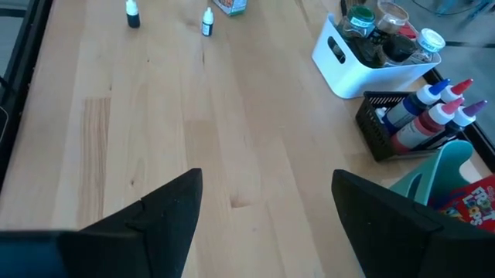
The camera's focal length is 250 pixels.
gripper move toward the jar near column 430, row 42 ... Right 29 cm, up 6 cm and forward 34 cm
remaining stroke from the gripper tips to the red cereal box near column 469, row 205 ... 14 cm
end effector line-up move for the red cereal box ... Right 24 cm and down 11 cm
